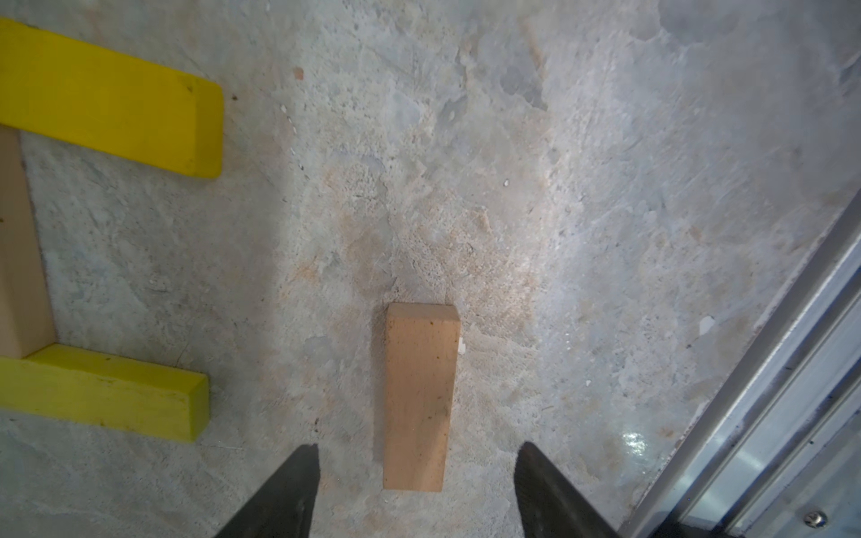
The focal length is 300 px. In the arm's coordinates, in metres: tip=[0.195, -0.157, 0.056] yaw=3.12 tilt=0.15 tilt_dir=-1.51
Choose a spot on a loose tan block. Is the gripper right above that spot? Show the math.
Loose tan block: pixel (420, 396)
Where the gripper would land: (419, 384)
Gap right in the picture ~ 0.000 m
Gap up in the picture ~ -0.005 m
Picture right, in the arm's axes = (cos(yaw), sin(yaw)) = (cos(3.12), sin(3.12)) = (-1.000, 0.022)
Picture up, in the arm's axes = (-sin(yaw), cos(yaw)) = (-0.022, -1.000)
Move = gap right * picture right + gap up * picture up = 0.000 * (-1.000, 0.022) + (-0.005) * (-0.022, -1.000) = (0.000, 0.005) m
Goal = tip + move = (0.195, -0.157) + (0.000, 0.005) = (0.195, -0.152) m
Distance to move = sqrt(0.000**2 + 0.005**2) = 0.005 m
Lined up (within 0.02 m)? 0.005 < 0.02, so yes
